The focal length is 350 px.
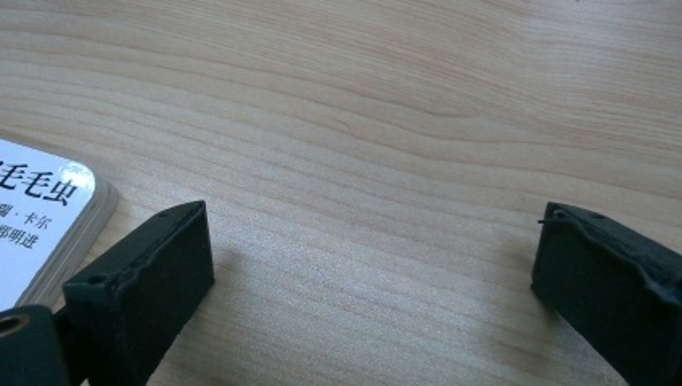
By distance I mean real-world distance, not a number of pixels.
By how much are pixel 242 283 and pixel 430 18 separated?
128 mm

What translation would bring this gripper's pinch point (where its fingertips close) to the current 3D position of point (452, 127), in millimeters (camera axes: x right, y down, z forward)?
(30, -29, 7)

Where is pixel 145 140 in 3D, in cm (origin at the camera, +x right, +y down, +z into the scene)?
(-6.6, -1.8, 11.9)

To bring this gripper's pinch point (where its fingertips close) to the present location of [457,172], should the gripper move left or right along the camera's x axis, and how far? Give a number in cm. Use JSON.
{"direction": "right", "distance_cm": 2.9}

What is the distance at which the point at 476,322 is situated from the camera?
9.1 centimetres

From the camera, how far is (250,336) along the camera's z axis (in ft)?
0.296

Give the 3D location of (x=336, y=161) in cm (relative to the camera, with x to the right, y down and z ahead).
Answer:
(-0.1, -1.0, 11.4)

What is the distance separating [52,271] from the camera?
0.091 m

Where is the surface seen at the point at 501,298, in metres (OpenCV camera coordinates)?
(0.043, 0.029, 0.094)

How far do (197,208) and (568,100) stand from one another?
12.9 cm

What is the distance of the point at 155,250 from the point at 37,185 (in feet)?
0.206

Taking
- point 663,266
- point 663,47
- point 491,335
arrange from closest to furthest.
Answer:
point 663,266, point 491,335, point 663,47

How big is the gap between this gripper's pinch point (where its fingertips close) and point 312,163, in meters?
0.024

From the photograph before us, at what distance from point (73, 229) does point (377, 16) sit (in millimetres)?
133

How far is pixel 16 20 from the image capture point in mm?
148

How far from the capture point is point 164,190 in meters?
0.110

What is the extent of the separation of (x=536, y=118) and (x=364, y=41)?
7.1cm

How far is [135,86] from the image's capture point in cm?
13.0

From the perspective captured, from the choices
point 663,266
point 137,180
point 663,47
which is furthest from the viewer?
point 663,47

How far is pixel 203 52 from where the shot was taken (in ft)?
0.453

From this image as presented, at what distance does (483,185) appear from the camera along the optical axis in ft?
0.360

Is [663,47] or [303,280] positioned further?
[663,47]

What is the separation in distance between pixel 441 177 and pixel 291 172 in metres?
0.048

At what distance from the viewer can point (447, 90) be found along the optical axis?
0.419 ft

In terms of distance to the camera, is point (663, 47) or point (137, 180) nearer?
point (137, 180)

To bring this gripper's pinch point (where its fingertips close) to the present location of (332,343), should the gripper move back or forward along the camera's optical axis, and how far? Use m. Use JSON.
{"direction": "back", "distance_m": 0.023}
